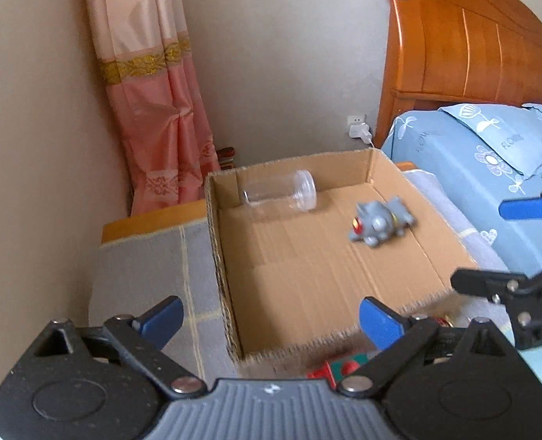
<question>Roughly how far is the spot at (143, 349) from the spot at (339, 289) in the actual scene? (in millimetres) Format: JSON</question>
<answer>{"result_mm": 248}</answer>
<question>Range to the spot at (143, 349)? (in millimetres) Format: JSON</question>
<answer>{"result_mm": 71}</answer>
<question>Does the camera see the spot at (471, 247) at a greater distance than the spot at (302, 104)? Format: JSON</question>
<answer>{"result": false}</answer>
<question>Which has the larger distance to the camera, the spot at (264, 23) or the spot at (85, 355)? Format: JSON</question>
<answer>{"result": "spot at (264, 23)"}</answer>
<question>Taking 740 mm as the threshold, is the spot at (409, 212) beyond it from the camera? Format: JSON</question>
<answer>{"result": false}</answer>
